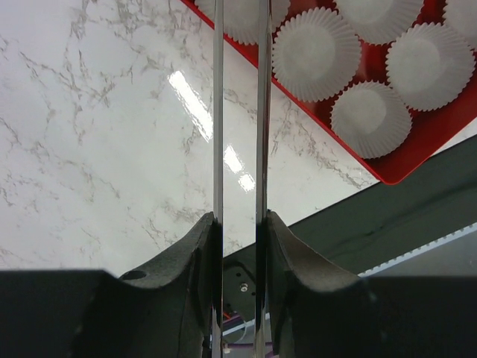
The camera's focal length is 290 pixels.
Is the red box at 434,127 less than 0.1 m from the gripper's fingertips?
No

